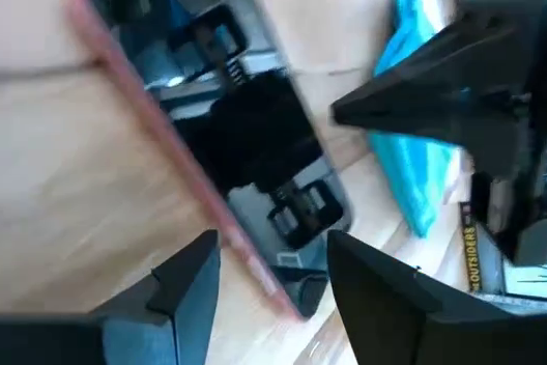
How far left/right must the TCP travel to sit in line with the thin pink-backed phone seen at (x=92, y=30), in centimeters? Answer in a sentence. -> Lining my fingers up with the thin pink-backed phone seen at (x=92, y=30) takes a sideways move of 5.6cm left.
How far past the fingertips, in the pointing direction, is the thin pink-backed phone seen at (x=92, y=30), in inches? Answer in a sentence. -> In the pointing direction, the distance still to close between the jaws and the thin pink-backed phone seen at (x=92, y=30) is 0.6in.
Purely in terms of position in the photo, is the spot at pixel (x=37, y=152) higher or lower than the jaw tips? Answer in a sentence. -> The spot at pixel (x=37, y=152) is higher in the photo.
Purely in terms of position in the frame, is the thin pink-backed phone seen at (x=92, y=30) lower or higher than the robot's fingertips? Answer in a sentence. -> In the frame, the thin pink-backed phone seen at (x=92, y=30) appears higher than the robot's fingertips.
